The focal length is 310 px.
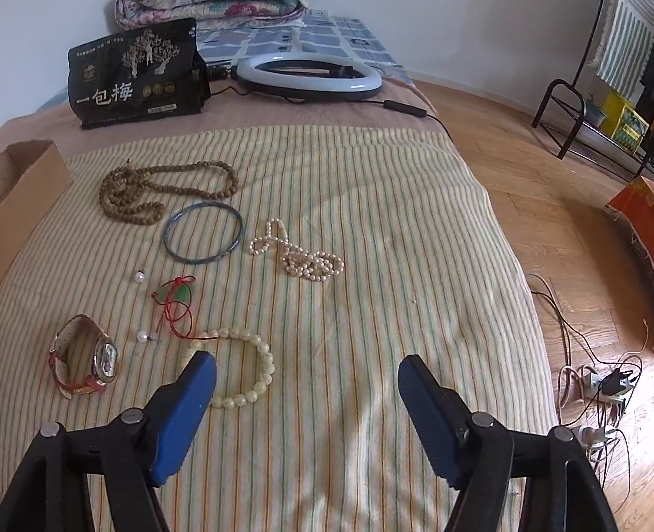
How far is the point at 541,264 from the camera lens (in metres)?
0.740

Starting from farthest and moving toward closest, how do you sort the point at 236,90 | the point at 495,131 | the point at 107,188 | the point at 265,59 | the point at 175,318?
the point at 495,131 > the point at 265,59 > the point at 236,90 > the point at 107,188 > the point at 175,318

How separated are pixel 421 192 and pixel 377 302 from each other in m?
0.139

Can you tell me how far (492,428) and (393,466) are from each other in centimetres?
12.5

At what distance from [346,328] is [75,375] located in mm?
209

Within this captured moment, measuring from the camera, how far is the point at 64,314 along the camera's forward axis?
0.606 feet

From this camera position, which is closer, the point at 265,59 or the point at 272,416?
the point at 272,416

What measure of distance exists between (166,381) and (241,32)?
1078mm

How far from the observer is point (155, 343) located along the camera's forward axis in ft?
0.621

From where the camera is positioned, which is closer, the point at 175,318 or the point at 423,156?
the point at 175,318

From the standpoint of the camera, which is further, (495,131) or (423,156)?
(495,131)

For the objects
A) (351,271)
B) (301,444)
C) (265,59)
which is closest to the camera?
(301,444)

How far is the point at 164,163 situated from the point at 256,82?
202 mm

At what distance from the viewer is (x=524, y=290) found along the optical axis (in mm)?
261

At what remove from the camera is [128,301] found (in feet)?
0.666

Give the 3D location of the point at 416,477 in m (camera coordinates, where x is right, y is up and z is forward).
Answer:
(0.059, -0.133, 0.156)

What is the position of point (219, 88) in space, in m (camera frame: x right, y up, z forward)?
(-0.176, 0.304, 0.437)

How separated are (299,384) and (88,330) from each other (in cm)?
17.0

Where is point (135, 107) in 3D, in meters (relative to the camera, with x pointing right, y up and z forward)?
(-0.279, 0.239, 0.349)

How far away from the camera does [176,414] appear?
7.0cm

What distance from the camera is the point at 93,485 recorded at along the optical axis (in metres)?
0.118

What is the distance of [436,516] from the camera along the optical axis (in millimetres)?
140

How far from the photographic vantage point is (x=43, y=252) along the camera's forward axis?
0.213m
